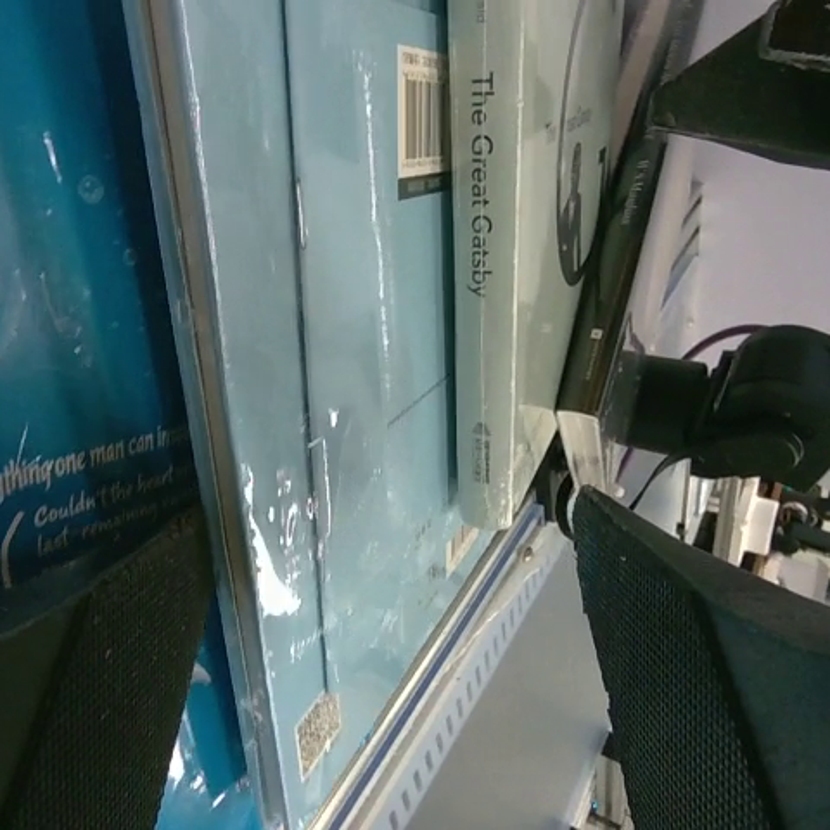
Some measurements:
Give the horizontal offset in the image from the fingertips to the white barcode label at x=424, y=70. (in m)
0.008 meters to the right
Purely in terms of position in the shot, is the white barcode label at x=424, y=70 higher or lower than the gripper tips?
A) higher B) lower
A
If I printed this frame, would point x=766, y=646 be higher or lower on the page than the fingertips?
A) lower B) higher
A
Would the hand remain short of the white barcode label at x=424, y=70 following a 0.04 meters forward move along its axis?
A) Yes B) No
A
